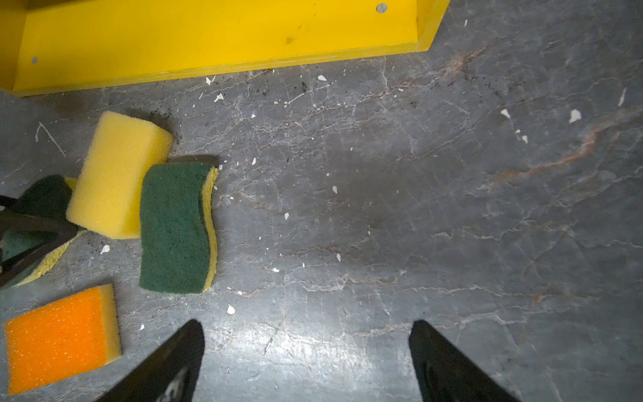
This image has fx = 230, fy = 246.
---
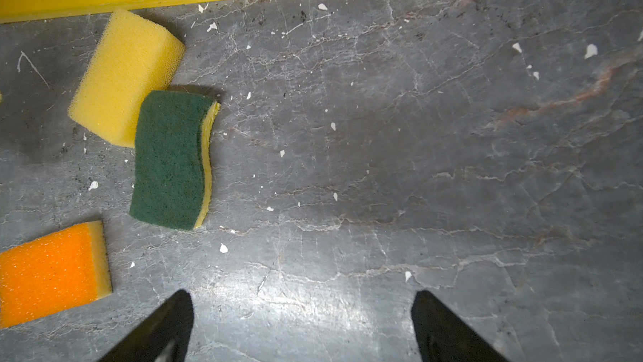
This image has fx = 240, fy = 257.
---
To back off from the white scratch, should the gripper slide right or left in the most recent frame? right
